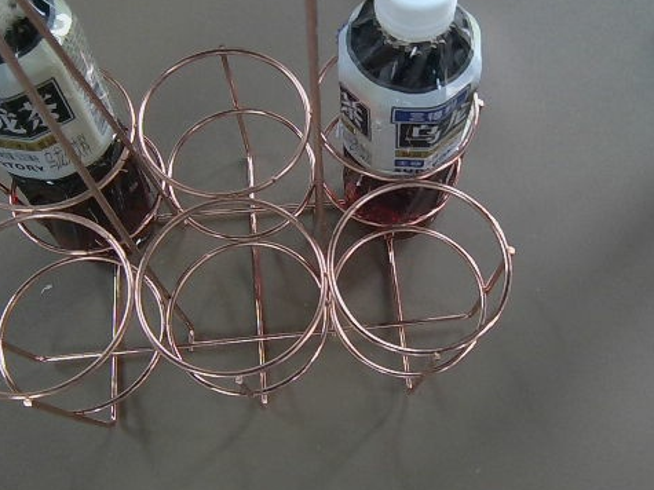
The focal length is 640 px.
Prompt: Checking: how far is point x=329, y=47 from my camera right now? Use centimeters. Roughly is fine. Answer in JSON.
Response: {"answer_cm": 48}

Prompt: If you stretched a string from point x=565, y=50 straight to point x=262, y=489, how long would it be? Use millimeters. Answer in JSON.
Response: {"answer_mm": 378}

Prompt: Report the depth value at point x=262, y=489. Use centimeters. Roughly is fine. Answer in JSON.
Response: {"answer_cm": 37}

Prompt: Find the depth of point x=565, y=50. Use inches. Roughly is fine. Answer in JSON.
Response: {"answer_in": 19}

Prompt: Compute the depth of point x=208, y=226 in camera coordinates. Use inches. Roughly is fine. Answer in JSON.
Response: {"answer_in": 17}

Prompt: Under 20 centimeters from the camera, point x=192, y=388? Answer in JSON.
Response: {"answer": false}

